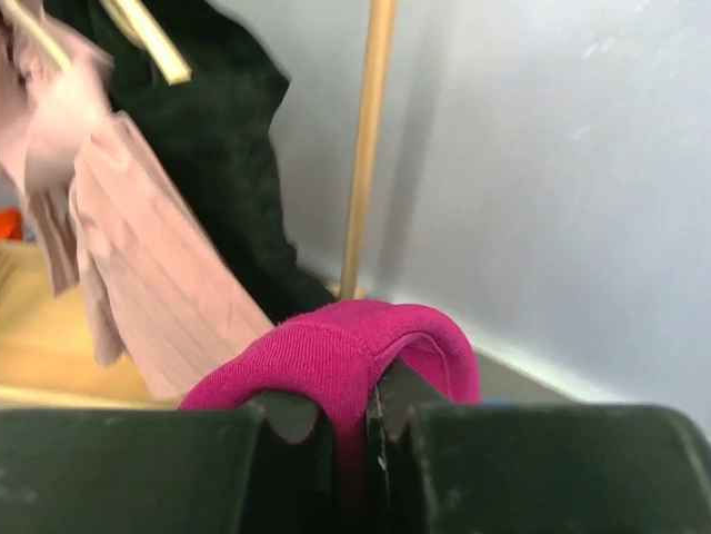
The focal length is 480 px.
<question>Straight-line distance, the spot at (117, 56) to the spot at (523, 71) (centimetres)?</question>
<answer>35.7 centimetres</answer>
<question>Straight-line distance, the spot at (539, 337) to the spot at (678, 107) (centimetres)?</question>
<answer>37.5 centimetres</answer>
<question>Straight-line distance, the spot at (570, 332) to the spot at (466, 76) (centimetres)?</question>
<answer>38.3 centimetres</answer>
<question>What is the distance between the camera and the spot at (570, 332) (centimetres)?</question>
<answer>66.3 centimetres</answer>
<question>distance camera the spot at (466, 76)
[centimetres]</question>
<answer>49.0 centimetres</answer>
